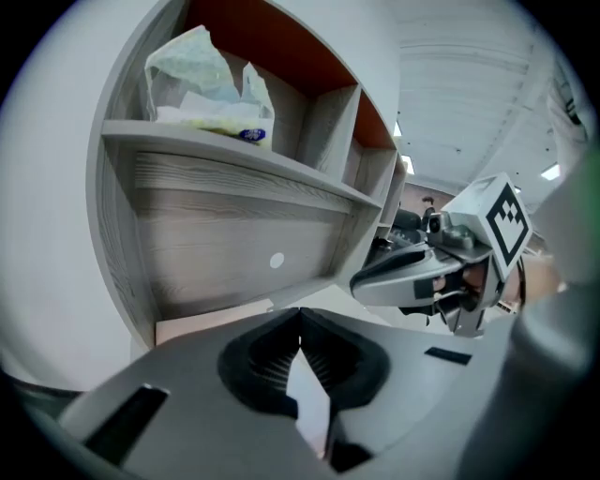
1. Camera distance of the spot at pixel <243, 215>, in cm? Leave out the unit.
28.1
2. Depth-wise, which is further back, the spot at pixel <258, 328> or the spot at pixel <233, 248>?
spot at pixel <233, 248>
3. What distance is the spot at pixel <374, 143> from the camera at, in cm? Leave out the unit.
41.0
